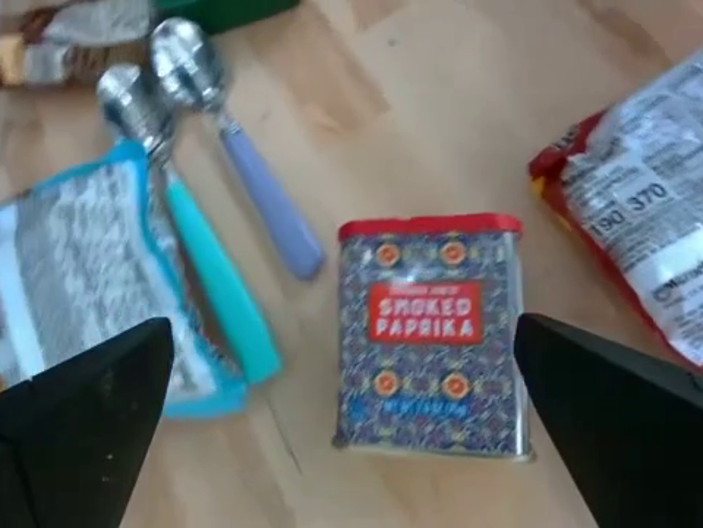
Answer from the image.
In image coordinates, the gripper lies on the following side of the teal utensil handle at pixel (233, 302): right.
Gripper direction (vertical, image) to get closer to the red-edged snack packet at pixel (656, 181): up.
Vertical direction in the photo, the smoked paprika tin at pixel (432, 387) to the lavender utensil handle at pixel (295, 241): up.
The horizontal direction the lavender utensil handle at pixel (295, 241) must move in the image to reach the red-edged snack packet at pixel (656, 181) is right.
